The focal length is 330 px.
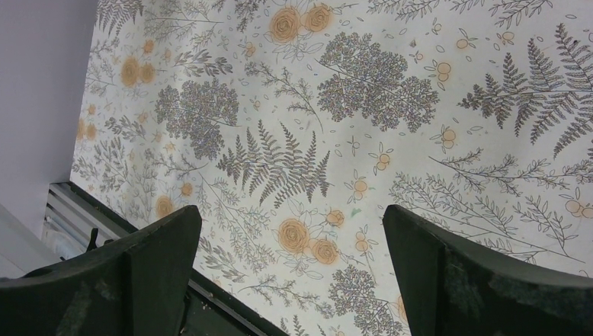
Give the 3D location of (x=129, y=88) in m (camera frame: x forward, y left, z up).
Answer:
(0.509, 0.261, 0.124)

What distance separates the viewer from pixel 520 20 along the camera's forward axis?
26.7 centimetres

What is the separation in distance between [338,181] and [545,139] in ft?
0.59

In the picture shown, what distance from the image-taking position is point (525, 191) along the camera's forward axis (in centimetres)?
26.8

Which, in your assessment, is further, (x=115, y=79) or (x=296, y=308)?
(x=115, y=79)

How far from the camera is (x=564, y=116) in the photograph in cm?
25.5

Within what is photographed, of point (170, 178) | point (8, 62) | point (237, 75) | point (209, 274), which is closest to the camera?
point (237, 75)

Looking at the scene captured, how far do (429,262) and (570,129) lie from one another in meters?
0.24

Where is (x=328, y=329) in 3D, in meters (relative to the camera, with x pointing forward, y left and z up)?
(0.357, -0.034, -0.177)

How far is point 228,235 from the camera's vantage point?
0.42 metres

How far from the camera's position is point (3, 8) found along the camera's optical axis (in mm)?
485

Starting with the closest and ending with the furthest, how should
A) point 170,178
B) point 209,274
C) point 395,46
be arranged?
point 395,46 → point 209,274 → point 170,178

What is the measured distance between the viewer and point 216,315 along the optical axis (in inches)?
17.13

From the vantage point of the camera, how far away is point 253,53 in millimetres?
394

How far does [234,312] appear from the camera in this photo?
0.42 m

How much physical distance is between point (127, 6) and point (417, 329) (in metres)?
0.58

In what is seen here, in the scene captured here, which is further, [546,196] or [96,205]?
[96,205]

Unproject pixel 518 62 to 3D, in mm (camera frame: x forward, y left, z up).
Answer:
(268, -180, 86)

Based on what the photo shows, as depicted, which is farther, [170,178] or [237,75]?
[170,178]

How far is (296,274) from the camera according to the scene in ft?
1.23

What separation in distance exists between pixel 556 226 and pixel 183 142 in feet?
1.38

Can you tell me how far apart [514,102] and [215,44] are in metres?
0.34

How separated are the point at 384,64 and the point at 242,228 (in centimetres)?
24.9
